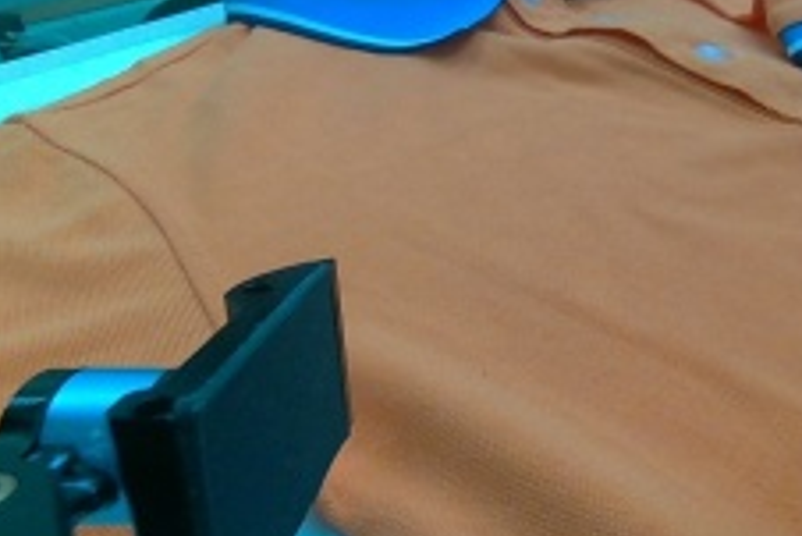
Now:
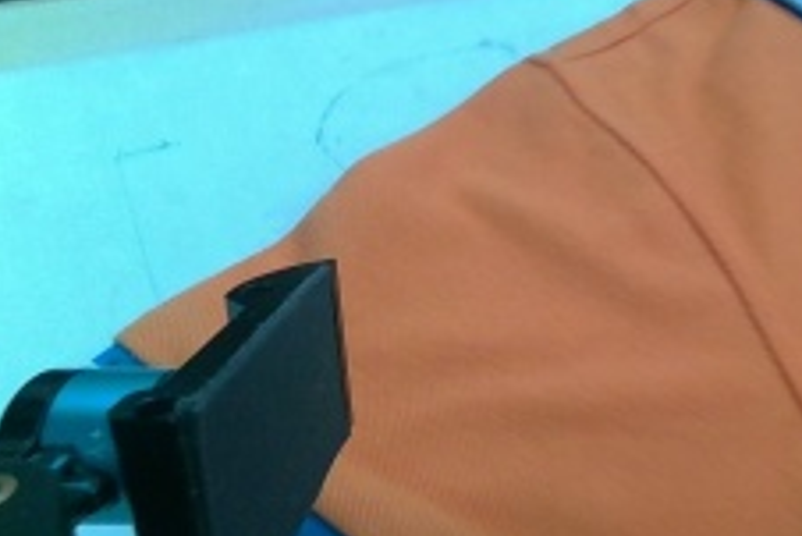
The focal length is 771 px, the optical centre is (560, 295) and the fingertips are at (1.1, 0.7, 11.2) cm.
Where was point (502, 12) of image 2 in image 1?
[8, 99]
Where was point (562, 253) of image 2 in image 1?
out of view
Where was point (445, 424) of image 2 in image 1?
out of view
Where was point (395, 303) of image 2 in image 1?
out of view
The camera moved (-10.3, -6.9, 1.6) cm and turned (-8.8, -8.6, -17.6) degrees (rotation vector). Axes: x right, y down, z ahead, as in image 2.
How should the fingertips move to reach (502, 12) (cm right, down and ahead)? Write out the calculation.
In image 1: (8, 99)
Lens distortion: small
With the camera's turn undone = (8, 99) rotated by (8.8, 8.6, 17.6) degrees = (234, -150)
Parallax in x = 234 - 502 = -268 px
Pixels from centre = 234 - 560 = -326 px
Depth = (focal length × move right - pixels from centre × move ahead) / parallax = (771 × (-10.3) - (-326) × 1.6) / (-268) = (-7941.3 - (-521.6)) / (-268) = -7419.7 / (-268) = 27.7 cm
Right of the camera = (x - centre x) × depth / focal length = (502 - 560) × 27.7 / 771 = -2.1 cm
Down from the camera = (y - centre y) × depth / focal length = (12 - 295) × 27.7 / 771 = -10.2 cm
Offset = (right, down, depth) - fingertips = (-2.1, -10.2, 27.7) - (1.1, 0.7, 11.2) = (-3.2, -10.9, 16.5) cm
Between the fingers? no
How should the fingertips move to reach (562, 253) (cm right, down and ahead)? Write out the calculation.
In image 1: out of view, so can't triangulate
Estimated depth ≈ 19.6 cm
Right of the camera = (x - centre x) × depth / focal length = (562 - 560) × 19.6 / 771 = 0.1 cm
Down from the camera = (y - centre y) × depth / focal length = (253 - 295) × 19.6 / 771 = -1.1 cm
Offset = (right, down, depth) - fingertips = (0.1, -1.1, 19.6) - (1.1, 0.7, 11.2) = (-1.0, -1.8, 8.4) cm
Between the fingers? no
